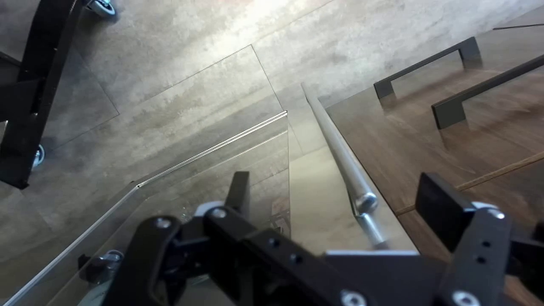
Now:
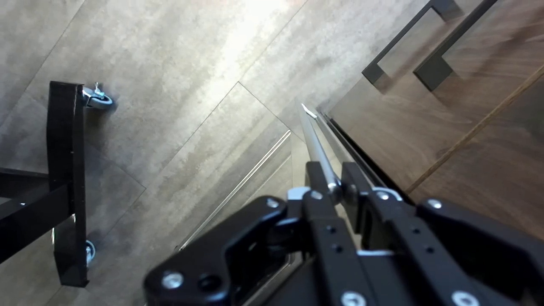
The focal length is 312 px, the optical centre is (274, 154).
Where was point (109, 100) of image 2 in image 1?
[111, 10]
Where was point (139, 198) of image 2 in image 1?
[108, 121]
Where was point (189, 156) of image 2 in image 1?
[175, 98]
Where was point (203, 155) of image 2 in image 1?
[189, 103]
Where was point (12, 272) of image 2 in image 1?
out of view
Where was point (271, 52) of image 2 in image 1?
[293, 28]
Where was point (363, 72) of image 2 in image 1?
[375, 84]
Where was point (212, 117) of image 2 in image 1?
[212, 70]
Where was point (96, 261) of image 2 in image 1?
[42, 168]
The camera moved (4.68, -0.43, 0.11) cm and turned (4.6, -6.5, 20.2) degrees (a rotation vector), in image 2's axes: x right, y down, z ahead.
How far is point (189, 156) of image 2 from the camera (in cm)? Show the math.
Match in image 1: (175, 98)
Lens distortion: small
Without the rotation = (175, 98) rotated by (-4.6, 6.5, -20.2) degrees = (204, 154)
Disparity in x = 204 - 189 = 15 px
Pixels from centre = 204 - 274 = -70 px
Depth = (focal length * move right - pixels from centre * move ahead) / disparity = (312 * 4.68 - (-70) * 0.11) / 15 = (1460.16 - (-7.7)) / 15 = 1467.86 / 15 = 97.9 cm
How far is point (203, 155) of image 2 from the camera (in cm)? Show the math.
Match in image 1: (189, 103)
Lens distortion: small
Without the rotation = (189, 103) rotated by (-4.6, 6.5, -20.2) degrees = (218, 154)
Disparity in x = 218 - 203 = 15 px
Pixels from centre = 218 - 274 = -56 px
Depth = (focal length * move right - pixels from centre * move ahead) / disparity = (312 * 4.68 - (-56) * 0.11) / 15 = (1460.16 - (-6.16)) / 15 = 1466.32 / 15 = 97.8 cm
